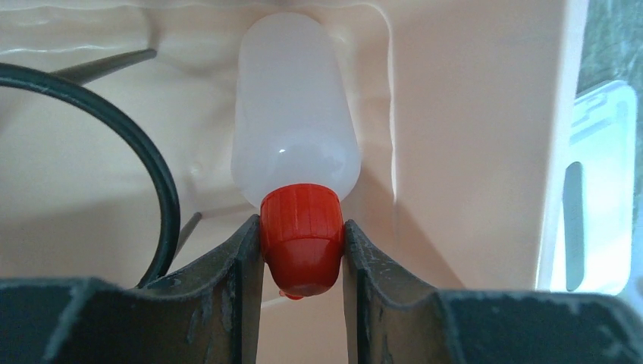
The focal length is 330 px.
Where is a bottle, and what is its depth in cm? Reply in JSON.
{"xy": [296, 149], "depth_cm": 11.9}
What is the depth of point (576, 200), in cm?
35.0
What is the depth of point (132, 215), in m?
0.207
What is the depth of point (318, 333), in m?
0.285
